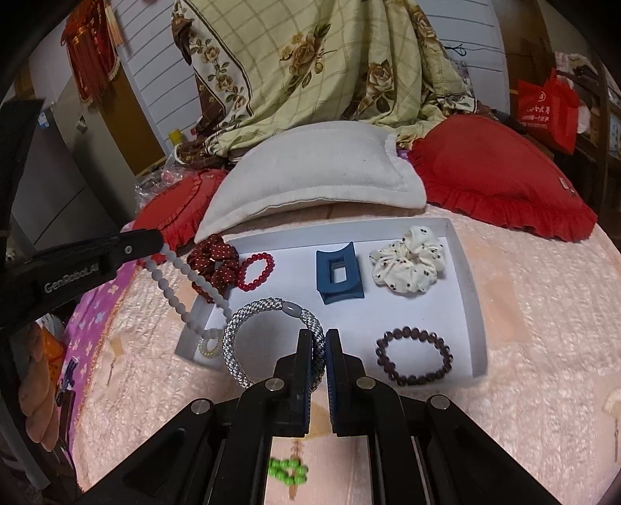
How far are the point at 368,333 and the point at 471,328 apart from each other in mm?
109

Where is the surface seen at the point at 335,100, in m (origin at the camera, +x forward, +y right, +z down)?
(0.609, 0.072, -0.559)

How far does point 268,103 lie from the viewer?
707 mm

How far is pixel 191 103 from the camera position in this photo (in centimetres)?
83.0

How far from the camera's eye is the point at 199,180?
511 millimetres

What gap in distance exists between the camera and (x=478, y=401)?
0.515ft

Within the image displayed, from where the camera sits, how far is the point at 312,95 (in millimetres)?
619

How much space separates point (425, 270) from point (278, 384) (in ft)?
0.668

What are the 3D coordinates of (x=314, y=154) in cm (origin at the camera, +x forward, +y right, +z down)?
(34.9, 0.3, -19.4)

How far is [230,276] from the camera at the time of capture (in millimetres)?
325

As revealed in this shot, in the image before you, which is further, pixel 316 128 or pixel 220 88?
pixel 220 88

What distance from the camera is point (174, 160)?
2.669 ft

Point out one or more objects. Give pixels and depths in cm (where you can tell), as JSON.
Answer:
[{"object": "white tray", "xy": [472, 295], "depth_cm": 20.5}, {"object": "red dotted scrunchie", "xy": [215, 264], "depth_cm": 33.0}, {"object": "small yellow ring", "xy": [208, 346]}, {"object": "cream scrunchie", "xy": [410, 264], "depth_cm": 24.0}, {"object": "silver braided bracelet", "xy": [252, 323]}, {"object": "grey bead necklace", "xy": [190, 284]}]

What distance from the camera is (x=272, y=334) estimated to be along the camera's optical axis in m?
0.273

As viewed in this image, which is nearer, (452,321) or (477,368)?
(477,368)

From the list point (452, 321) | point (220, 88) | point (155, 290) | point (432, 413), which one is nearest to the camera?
point (432, 413)

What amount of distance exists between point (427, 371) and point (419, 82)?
2.909 feet

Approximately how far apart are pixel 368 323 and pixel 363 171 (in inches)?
8.54
